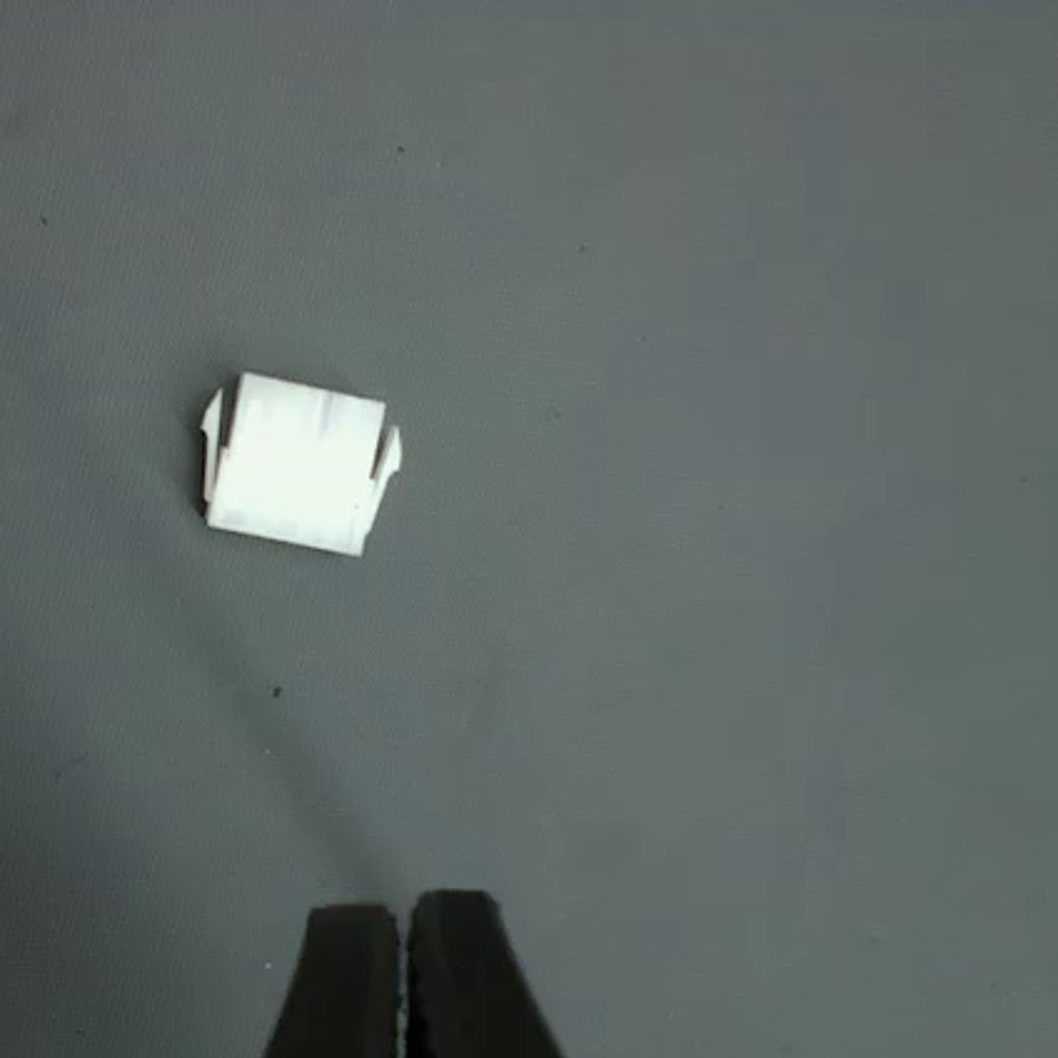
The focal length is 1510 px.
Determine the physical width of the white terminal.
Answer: 2.9 centimetres
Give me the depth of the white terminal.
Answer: 23.3 centimetres
